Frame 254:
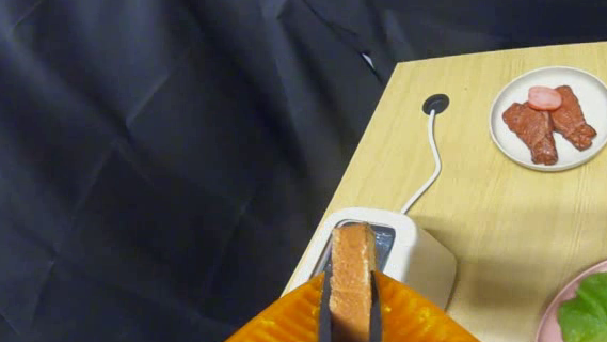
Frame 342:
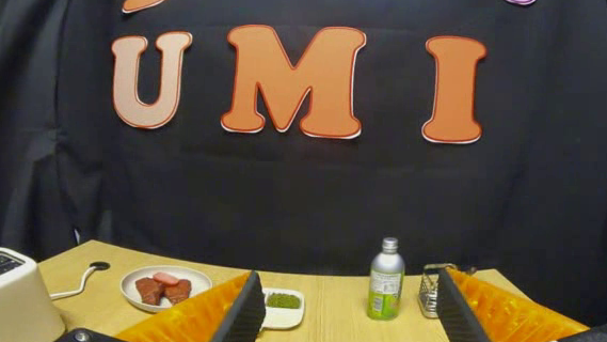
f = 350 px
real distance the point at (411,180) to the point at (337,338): 50cm
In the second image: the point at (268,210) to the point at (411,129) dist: 45cm
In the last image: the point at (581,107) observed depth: 77cm
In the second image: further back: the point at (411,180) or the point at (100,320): the point at (411,180)
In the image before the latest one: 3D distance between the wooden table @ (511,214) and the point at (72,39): 91cm
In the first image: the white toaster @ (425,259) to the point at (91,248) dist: 68cm
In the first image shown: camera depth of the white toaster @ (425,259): 32cm
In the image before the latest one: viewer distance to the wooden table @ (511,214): 41cm
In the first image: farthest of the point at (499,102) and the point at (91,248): the point at (91,248)
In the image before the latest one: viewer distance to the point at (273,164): 98cm
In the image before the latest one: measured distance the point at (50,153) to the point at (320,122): 76cm
